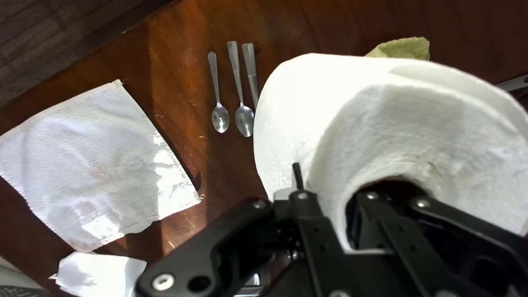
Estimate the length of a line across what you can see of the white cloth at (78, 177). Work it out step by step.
True span: about 28.7 cm
Endpoints: (27, 203), (161, 136)
Apparent span = sqrt((161 - 27)^2 + (203 - 136)^2) = 150 px
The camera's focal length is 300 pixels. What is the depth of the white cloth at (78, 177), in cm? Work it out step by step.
Depth = focal length * true span / apparent span = 300 * 28.7 / 150 = 57.4 cm
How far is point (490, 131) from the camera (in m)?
0.129
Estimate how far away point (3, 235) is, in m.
0.591
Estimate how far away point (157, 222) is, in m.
0.613
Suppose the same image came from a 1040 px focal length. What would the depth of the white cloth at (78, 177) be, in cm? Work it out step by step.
Depth = focal length * true span / apparent span = 1040 * 28.7 / 150 = 199.0 cm
